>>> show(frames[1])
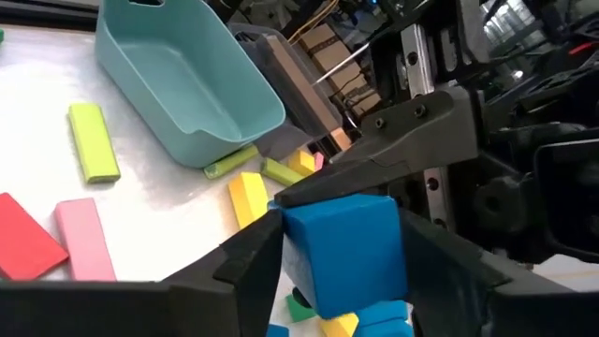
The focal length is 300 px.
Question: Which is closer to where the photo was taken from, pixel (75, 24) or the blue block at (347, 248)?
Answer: the blue block at (347, 248)

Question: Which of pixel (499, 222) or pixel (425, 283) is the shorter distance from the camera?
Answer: pixel (425, 283)

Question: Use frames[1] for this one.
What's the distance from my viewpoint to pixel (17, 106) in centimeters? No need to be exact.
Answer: 25 centimetres

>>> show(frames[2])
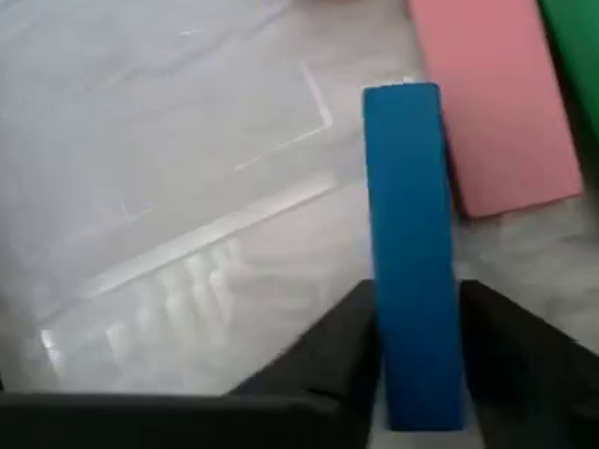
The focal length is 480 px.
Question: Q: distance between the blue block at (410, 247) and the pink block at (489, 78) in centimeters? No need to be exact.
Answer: 4 centimetres

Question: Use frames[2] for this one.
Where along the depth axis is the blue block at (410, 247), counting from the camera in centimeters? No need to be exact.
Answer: 8 centimetres

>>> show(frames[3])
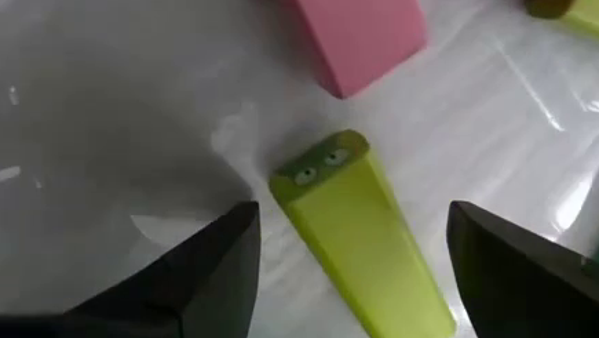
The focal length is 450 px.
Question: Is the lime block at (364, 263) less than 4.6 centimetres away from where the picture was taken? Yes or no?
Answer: no

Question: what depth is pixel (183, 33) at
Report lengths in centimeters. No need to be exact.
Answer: 9 centimetres

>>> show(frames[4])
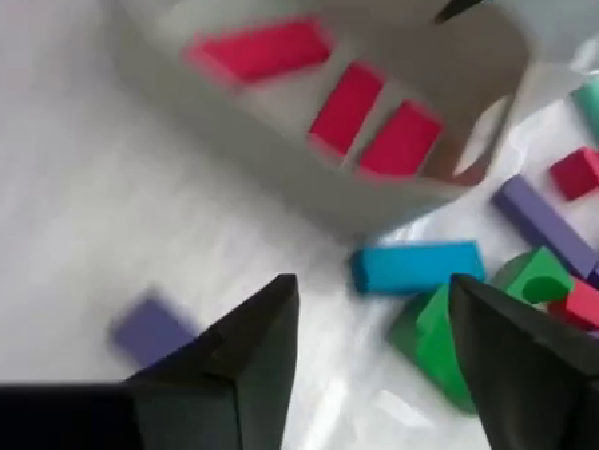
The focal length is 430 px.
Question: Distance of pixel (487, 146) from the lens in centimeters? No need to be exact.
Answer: 20 centimetres

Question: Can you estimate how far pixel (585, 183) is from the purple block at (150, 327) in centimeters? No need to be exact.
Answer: 29 centimetres

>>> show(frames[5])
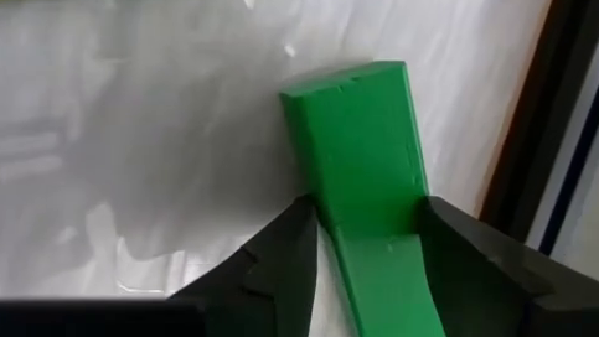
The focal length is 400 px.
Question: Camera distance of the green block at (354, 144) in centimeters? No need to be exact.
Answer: 9 centimetres

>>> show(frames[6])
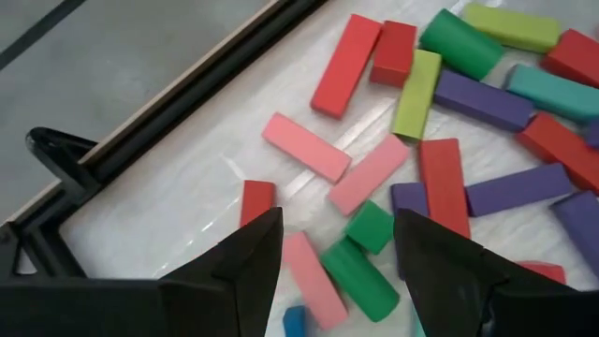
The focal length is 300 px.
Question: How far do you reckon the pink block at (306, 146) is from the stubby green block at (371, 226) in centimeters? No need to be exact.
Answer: 8 centimetres

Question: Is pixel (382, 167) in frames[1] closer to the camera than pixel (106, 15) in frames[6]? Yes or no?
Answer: yes

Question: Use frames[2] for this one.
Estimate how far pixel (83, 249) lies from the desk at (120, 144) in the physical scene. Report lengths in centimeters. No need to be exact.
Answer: 3 centimetres

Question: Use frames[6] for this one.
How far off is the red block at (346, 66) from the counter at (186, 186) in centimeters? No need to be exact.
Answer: 18 centimetres

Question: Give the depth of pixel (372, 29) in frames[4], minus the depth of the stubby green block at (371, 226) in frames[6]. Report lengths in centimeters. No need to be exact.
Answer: 5 centimetres

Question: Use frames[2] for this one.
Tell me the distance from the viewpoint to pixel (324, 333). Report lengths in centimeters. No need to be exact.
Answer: 8 centimetres

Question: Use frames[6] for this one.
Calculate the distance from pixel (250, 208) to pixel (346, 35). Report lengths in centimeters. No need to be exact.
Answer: 17 centimetres

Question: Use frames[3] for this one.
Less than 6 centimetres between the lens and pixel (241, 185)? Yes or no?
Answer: no

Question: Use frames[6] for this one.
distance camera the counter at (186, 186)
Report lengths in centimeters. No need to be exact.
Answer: 27 centimetres

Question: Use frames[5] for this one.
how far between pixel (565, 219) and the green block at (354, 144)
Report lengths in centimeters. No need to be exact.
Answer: 8 centimetres

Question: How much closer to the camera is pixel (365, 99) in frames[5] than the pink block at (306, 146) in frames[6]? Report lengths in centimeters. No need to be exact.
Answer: 16 centimetres

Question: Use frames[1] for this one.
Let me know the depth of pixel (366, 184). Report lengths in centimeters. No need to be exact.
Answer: 11 centimetres

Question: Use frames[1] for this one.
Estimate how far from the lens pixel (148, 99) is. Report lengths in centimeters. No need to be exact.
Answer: 30 centimetres

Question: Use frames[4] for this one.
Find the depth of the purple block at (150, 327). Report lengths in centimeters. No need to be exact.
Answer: 19 centimetres

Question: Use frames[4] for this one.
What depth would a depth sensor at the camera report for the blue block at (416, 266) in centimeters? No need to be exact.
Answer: 23 centimetres

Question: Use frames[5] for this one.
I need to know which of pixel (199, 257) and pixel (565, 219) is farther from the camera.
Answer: pixel (565, 219)

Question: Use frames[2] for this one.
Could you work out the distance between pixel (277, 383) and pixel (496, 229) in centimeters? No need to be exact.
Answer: 7 centimetres

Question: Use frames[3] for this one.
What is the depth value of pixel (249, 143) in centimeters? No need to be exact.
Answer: 11 centimetres

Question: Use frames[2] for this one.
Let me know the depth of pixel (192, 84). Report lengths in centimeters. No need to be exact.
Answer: 13 centimetres

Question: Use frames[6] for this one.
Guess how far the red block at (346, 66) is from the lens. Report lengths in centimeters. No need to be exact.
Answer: 26 centimetres

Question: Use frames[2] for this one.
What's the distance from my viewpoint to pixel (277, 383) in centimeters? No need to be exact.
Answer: 6 centimetres

